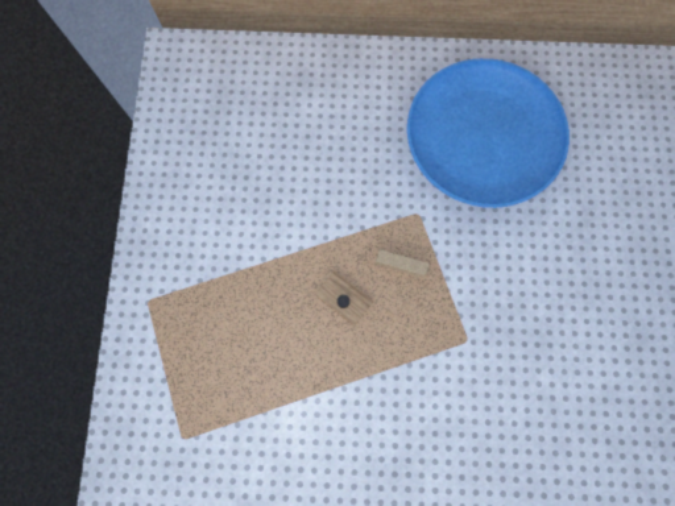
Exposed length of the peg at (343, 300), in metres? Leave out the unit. 0.01
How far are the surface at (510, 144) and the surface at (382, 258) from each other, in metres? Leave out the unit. 0.28
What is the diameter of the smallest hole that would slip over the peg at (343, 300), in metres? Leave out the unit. 0.02
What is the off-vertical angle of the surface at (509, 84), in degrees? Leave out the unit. 64
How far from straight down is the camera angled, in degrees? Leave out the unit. 14
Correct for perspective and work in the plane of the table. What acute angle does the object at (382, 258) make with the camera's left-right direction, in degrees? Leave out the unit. 16
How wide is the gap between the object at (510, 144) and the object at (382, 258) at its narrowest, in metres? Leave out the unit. 0.10
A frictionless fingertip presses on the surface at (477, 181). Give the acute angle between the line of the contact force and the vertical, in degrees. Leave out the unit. 2
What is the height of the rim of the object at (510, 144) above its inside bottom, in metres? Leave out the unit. 0.03
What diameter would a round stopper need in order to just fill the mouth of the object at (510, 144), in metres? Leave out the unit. 0.24
